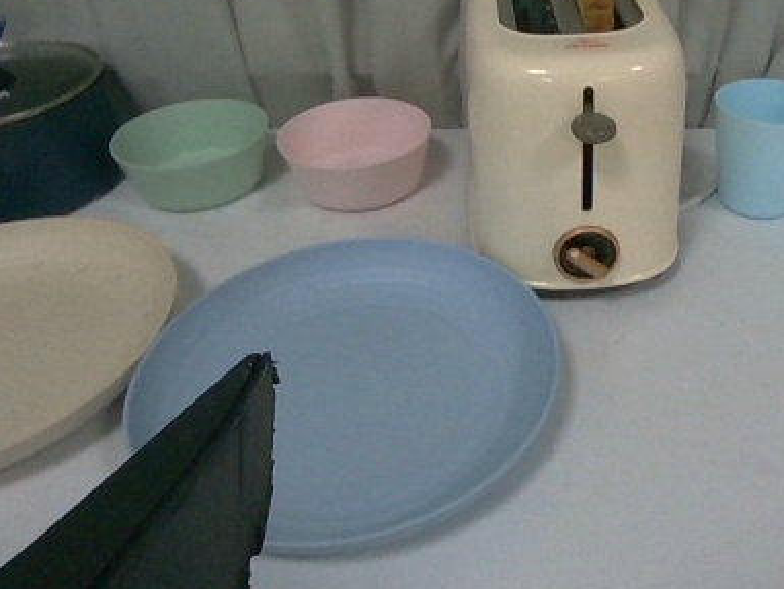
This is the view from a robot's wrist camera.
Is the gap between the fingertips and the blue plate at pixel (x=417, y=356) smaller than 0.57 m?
Yep

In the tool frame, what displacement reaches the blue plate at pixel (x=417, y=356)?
0.061 m left; 0.257 m down; 0.281 m forward

